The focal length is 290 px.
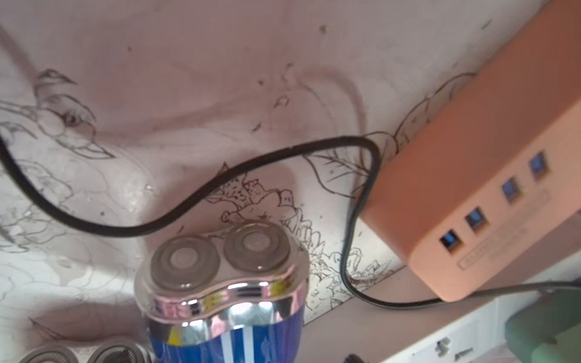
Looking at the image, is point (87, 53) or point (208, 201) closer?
point (87, 53)

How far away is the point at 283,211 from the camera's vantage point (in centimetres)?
11.4

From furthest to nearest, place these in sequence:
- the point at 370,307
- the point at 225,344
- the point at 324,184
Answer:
the point at 370,307, the point at 324,184, the point at 225,344

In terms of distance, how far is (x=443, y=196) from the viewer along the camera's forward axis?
4.05 inches

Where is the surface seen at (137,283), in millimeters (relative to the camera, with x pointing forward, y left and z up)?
(82, 48, -30)

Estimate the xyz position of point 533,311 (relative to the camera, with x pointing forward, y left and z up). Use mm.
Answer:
(151, -107, -56)

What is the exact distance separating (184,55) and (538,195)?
118mm

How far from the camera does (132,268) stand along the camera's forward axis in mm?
99

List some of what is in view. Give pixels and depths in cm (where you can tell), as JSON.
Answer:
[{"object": "blue electric shaver", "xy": [221, 333], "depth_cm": 8.6}, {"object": "chrome band", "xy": [221, 306]}, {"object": "foil heads", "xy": [185, 266], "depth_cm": 8.3}]

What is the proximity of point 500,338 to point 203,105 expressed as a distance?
0.179m

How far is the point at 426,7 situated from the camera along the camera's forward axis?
10.0cm

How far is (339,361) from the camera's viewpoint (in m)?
0.137

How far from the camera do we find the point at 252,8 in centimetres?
8.0

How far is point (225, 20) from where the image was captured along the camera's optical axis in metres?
0.078

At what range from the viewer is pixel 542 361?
0.141m

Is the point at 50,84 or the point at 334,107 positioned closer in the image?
the point at 50,84

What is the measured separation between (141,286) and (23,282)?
4.6 centimetres

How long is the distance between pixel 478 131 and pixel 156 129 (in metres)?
0.100
